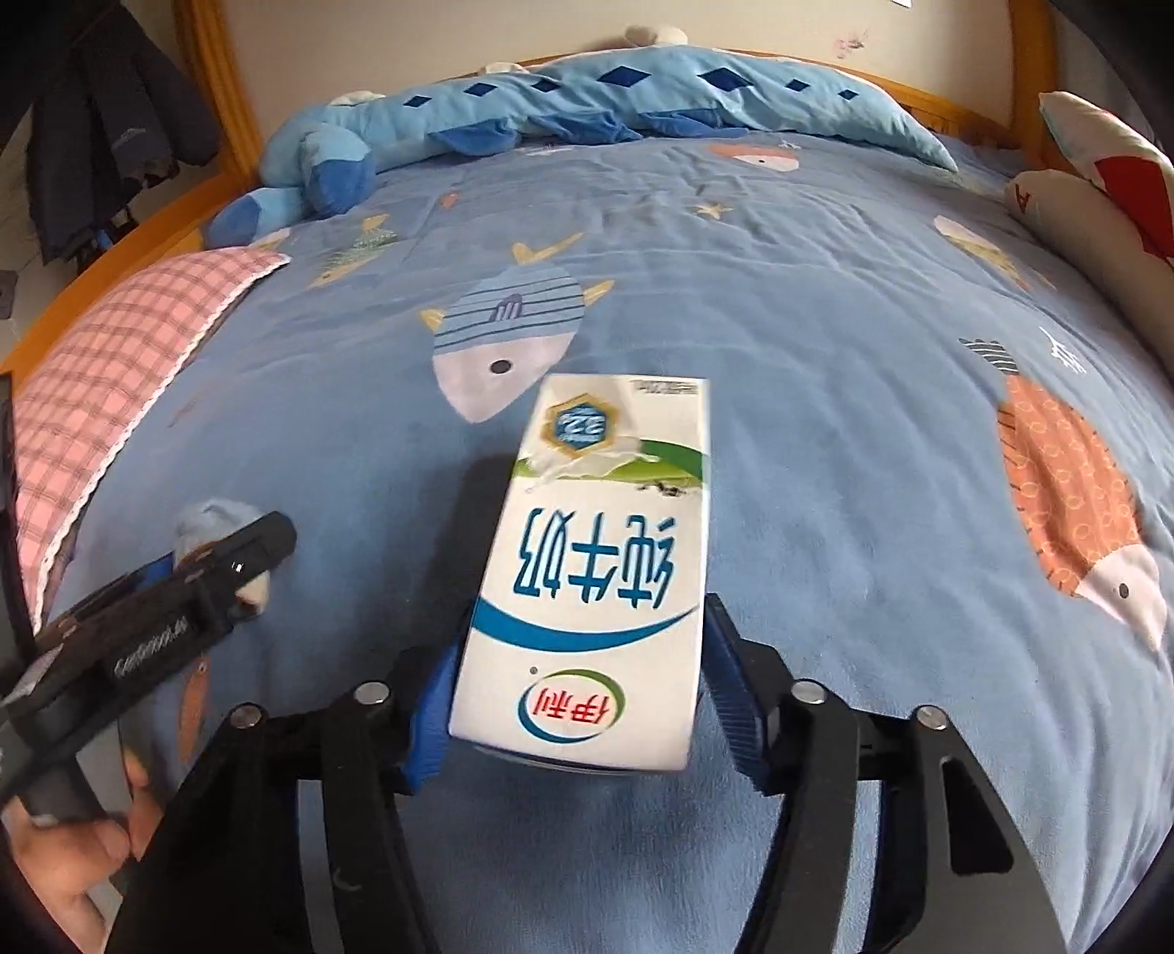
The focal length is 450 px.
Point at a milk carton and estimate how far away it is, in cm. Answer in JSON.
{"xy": [580, 664], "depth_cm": 8.9}
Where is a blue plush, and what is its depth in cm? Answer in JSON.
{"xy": [323, 160], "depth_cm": 49.1}
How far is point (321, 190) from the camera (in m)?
0.521
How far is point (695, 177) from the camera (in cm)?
40.8
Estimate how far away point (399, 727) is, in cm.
6.9
